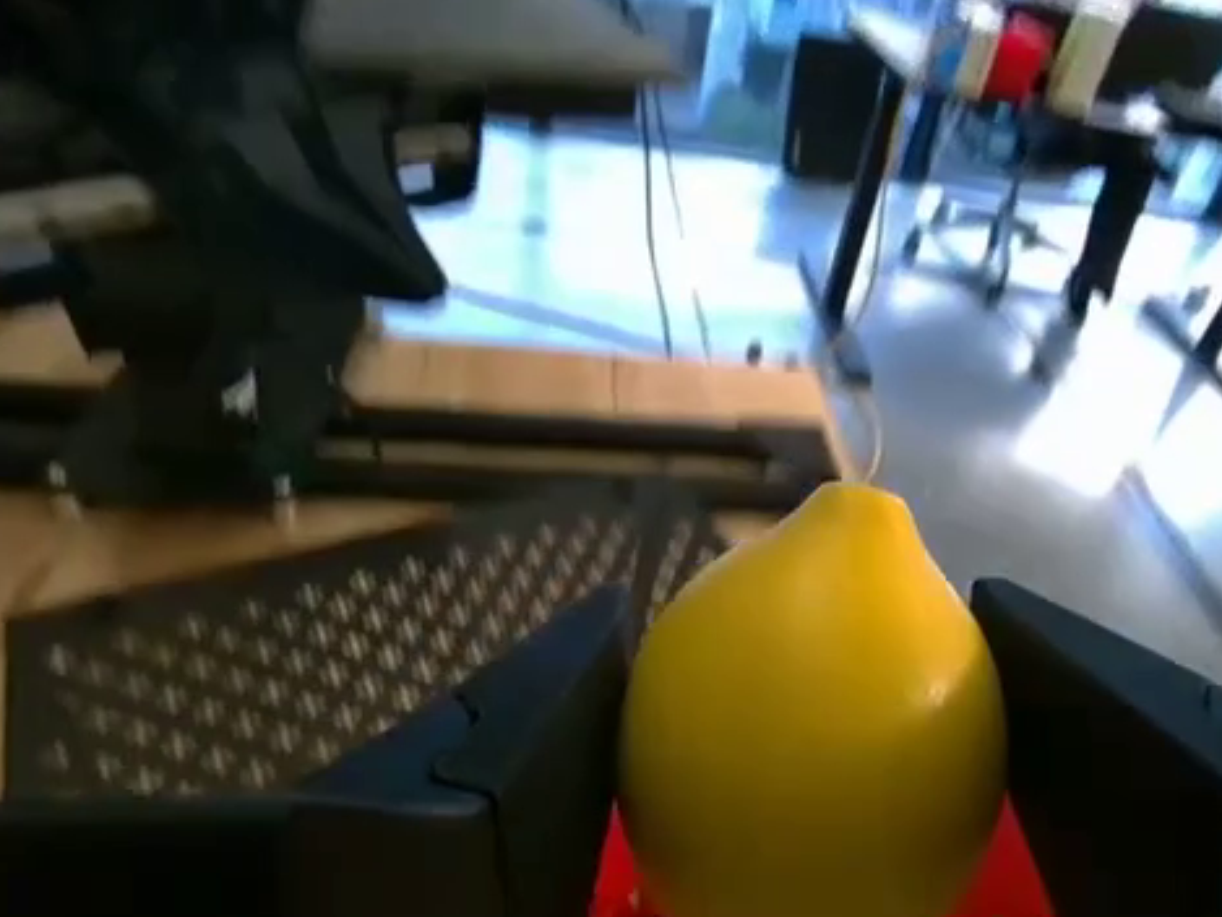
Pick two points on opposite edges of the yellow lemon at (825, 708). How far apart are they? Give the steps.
Actual size ≈ 3.8 cm
Edge pixels: (626, 708), (999, 708)
Apparent size = 999 - 626 = 373 px
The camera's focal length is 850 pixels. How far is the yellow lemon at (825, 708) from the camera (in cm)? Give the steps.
Distance = focal length × actual size / apparent size = 850 × 3.8 / 373 = 8.7 cm
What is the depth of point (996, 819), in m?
0.087
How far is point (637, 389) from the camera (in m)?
0.626
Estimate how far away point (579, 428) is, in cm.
55.6
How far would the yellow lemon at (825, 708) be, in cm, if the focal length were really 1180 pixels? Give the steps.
Distance = focal length × actual size / apparent size = 1180 × 3.8 / 373 = 12.0 cm
